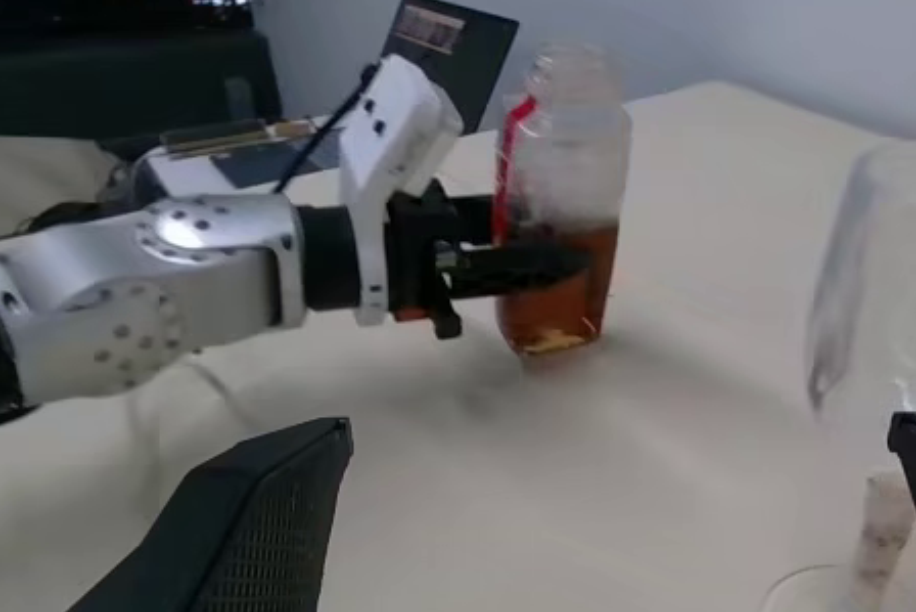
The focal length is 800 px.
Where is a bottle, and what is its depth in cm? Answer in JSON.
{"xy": [563, 146], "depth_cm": 34.4}
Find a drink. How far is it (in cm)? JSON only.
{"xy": [548, 320], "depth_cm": 40.3}
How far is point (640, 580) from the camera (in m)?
0.310
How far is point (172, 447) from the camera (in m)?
0.378
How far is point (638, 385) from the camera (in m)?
0.415
